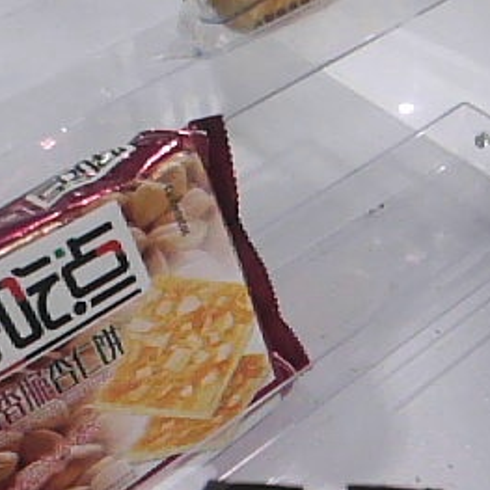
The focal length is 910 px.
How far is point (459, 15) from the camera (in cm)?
59.0
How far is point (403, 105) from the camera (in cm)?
53.2
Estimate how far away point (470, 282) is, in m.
0.44
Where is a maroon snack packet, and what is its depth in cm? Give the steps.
Location: (90, 334)
Edges: (4, 208), (151, 476)
Apparent size = sqrt((151 - 4)**2 + (476 - 208)**2) = 306 px
True size ~ 11.3 cm
Distance from the camera = focal length * true size / apparent size = 910 * 11.3 / 306 = 33.6 cm
